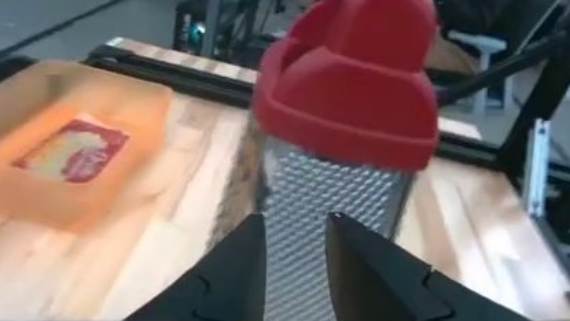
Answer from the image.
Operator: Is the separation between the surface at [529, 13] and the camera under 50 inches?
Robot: No.
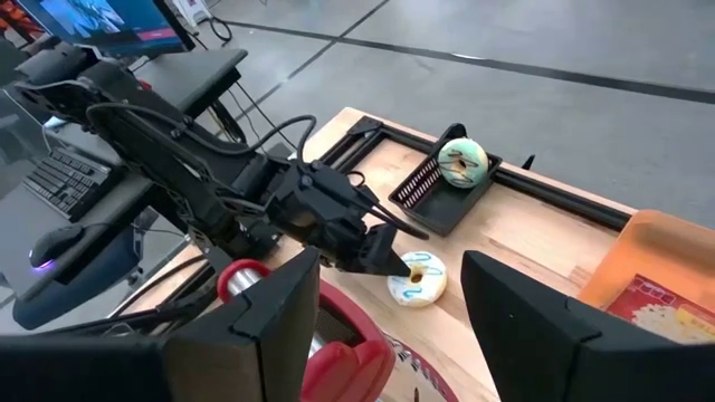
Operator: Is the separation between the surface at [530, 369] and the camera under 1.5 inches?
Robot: No.
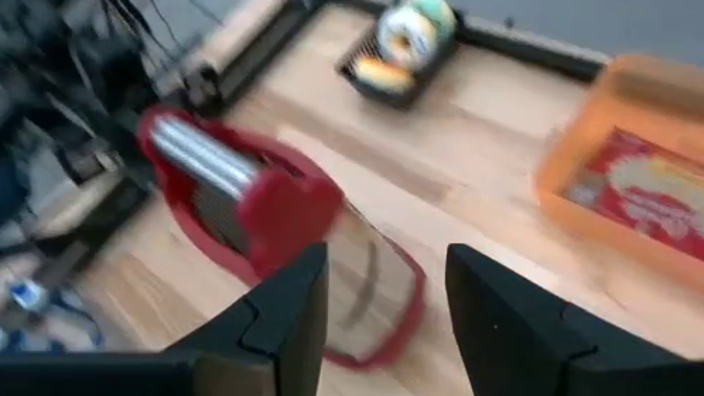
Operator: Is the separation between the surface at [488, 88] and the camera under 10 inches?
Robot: No.
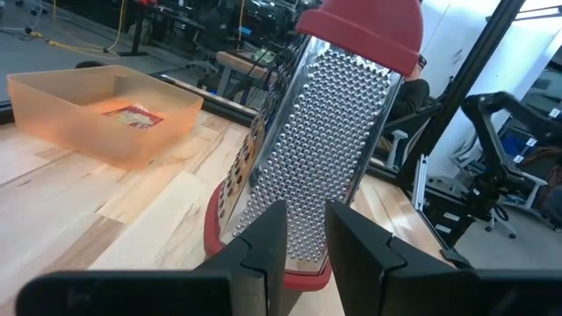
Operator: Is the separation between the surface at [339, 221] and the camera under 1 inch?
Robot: No.
